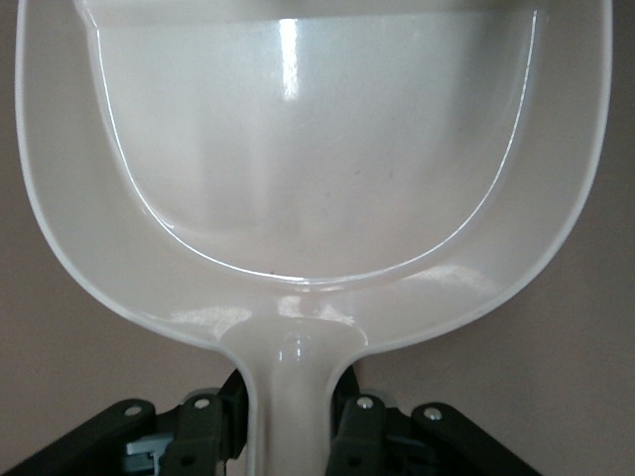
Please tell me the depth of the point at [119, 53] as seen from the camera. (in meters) That's 0.199 m.
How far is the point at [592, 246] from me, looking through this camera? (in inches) Roughly 7.3 in.
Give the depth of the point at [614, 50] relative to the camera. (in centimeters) Approximately 17.3 cm.
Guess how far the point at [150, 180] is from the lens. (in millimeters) The camera is 204 mm from the point at [150, 180].
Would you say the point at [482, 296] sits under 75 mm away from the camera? No.
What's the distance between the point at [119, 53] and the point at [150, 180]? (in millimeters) Around 68 mm.
